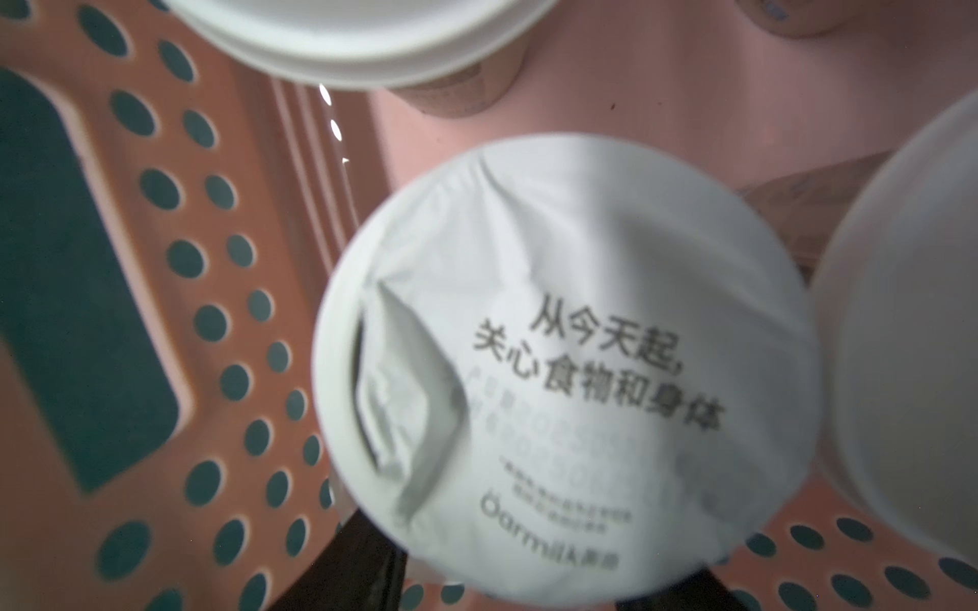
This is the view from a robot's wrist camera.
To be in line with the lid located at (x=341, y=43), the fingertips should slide 2 centimetres left.
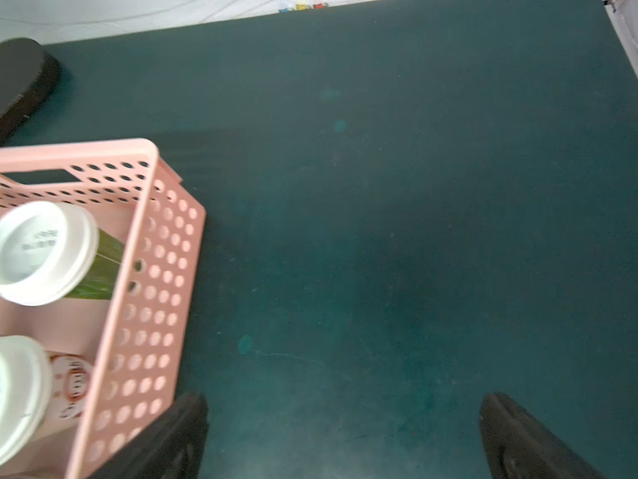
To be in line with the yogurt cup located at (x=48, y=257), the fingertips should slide 22 centimetres left.
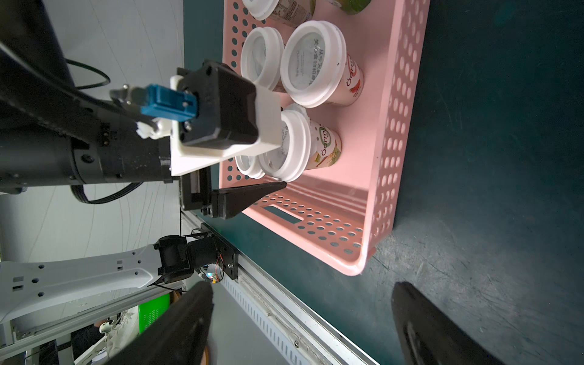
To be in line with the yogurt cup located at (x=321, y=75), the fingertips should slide 2 centimetres right.
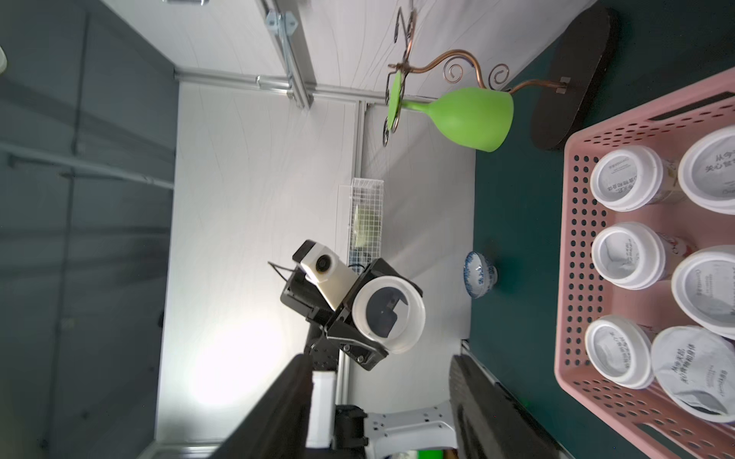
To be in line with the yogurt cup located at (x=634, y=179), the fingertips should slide 28 centimetres right.
